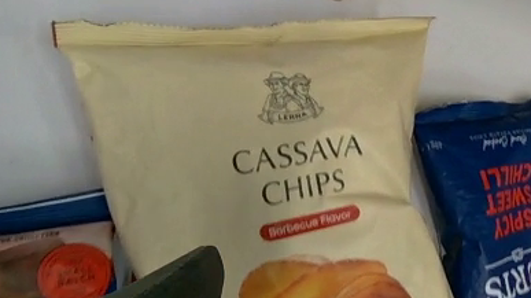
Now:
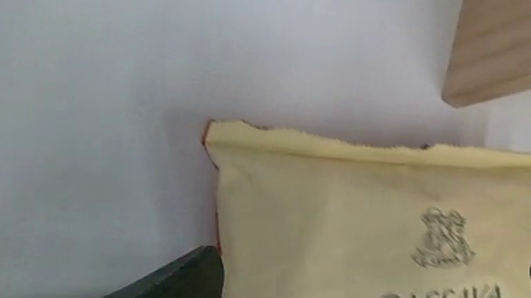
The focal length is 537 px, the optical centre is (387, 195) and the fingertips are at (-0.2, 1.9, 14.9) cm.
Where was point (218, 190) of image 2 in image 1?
[76, 83]
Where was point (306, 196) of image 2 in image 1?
[154, 77]
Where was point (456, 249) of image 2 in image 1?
[302, 105]
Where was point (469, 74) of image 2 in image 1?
out of view
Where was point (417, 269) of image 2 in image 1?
[265, 126]
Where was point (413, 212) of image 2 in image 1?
[256, 78]
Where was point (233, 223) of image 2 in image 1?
[91, 109]
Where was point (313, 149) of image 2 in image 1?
[157, 38]
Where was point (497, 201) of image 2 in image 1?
[348, 62]
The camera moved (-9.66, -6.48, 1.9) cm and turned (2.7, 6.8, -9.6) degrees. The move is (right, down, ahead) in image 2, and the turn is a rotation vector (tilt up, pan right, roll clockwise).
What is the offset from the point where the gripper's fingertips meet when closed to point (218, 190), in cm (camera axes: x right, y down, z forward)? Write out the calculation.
Same point in image 1: (76, 83)
Lens distortion: small
With the camera's turn undone = (76, 83) rotated by (-2.7, -6.8, 9.6) degrees = (12, 42)
Parallax in x = 12 − 218 = -206 px
Pixels from centre = 12 − 387 = -375 px
Depth = (focal length × move right − pixels from centre × move ahead) / parallax = (537 × (-9.66) − (-375) × 1.9) / (-206) = (-5187.42 − (-712.5)) / (-206) = -4474.92 / (-206) = 21.7 cm
Right of the camera = (x − centre x) × depth / focal length = (218 − 387) × 21.7 / 537 = -6.8 cm
Down from the camera = (y − centre y) × depth / focal length = (190 − 195) × 21.7 / 537 = -0.2 cm
From the fingertips = (right, down, depth) − fingertips = (-6.8, -0.2, 21.7) − (-0.2, 1.9, 14.9) = (-6.6, -2.1, 6.8) cm
Would the fingertips close on that exact spot? no
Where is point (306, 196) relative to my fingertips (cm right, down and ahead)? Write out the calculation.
Same point in image 1: (154, 77)
Lens distortion: small
With the camera's turn undone = (154, 77) rotated by (-2.7, -6.8, 9.6) degrees = (100, 53)
Parallax in x = 100 − 306 = -206 px
Pixels from centre = 100 − 387 = -287 px
Depth = (focal length × move right − pixels from centre × move ahead) / parallax = (537 × (-9.66) − (-287) × 1.9) / (-206) = (-5187.42 − (-545.3)) / (-206) = -4642.12 / (-206) = 22.5 cm
Right of the camera = (x − centre x) × depth / focal length = (306 − 387) × 22.5 / 537 = -3.4 cm
Down from the camera = (y − centre y) × depth / focal length = (196 − 195) × 22.5 / 537 = 0.0 cm
From the fingertips = (right, down, depth) − fingertips = (-3.4, 0.0, 22.5) − (-0.2, 1.9, 14.9) = (-3.2, -1.9, 7.6) cm
Would the fingertips close on that exact spot? no
